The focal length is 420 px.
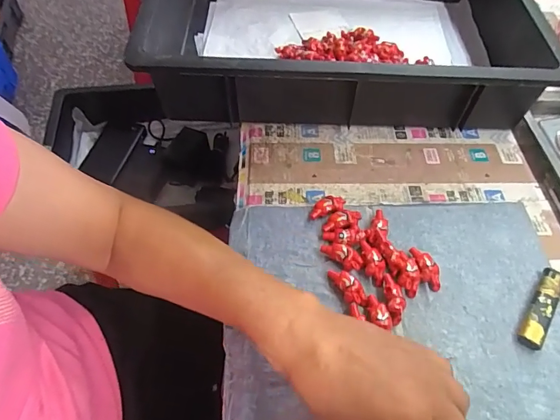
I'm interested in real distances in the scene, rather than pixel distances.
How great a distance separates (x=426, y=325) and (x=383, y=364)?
0.380 ft

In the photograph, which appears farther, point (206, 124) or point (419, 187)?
point (206, 124)

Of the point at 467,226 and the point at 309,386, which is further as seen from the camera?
the point at 467,226

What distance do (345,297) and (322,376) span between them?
0.107 metres

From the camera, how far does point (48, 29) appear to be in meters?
1.857

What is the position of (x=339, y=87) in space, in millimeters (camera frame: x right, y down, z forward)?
(59, -121, 410)

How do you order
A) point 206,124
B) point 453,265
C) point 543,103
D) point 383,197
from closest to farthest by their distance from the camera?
point 453,265 < point 383,197 < point 543,103 < point 206,124

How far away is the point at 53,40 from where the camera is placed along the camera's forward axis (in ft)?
6.032

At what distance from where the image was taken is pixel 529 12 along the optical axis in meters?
0.510

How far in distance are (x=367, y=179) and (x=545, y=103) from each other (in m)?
0.255

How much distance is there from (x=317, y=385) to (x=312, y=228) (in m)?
0.173

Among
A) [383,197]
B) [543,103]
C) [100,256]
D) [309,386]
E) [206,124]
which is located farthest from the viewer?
[206,124]

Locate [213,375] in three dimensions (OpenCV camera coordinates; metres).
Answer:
(-0.072, 0.181, 0.462)

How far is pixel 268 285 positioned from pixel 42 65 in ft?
6.073

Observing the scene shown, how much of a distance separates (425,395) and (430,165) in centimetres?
27.2

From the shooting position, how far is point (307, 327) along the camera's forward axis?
26.5 centimetres

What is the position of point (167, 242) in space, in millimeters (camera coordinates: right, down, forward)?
(-86, 25, 328)

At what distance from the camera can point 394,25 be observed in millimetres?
600

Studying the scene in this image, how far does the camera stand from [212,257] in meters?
0.320

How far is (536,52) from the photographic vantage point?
50.9 cm

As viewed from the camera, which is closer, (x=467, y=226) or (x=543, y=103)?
(x=467, y=226)

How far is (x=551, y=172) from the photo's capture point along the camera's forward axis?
42.2 centimetres

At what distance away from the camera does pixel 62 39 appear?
1843mm
